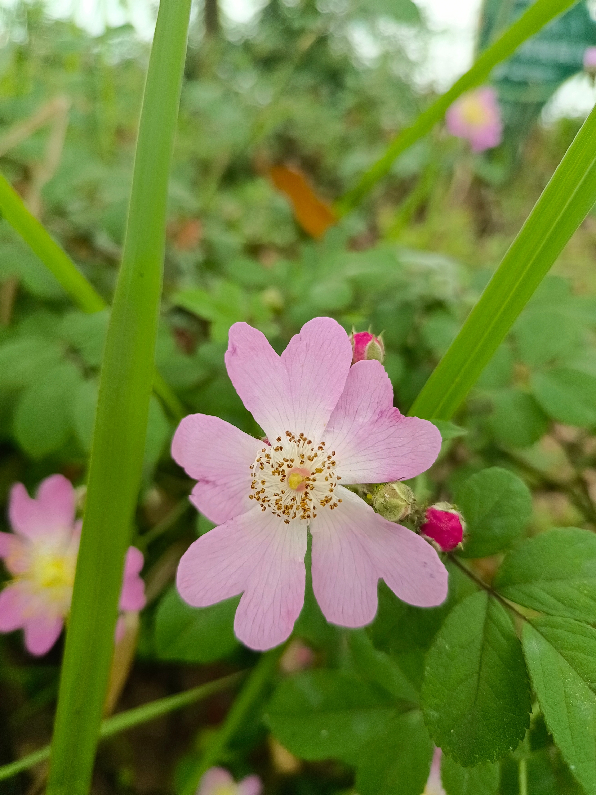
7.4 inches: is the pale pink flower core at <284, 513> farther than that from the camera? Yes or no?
No
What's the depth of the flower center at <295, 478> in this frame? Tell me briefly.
4 inches, roughly.
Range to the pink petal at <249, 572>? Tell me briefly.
It's about 3 inches away.
